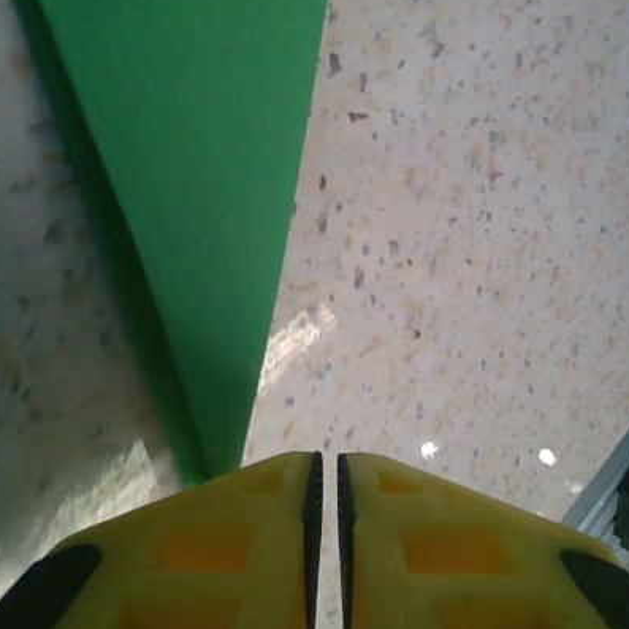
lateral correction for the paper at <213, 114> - Left.
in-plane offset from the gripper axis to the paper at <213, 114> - 1.5 cm to the left, 5.3 cm up.
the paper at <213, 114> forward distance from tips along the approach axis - 1.0 cm.
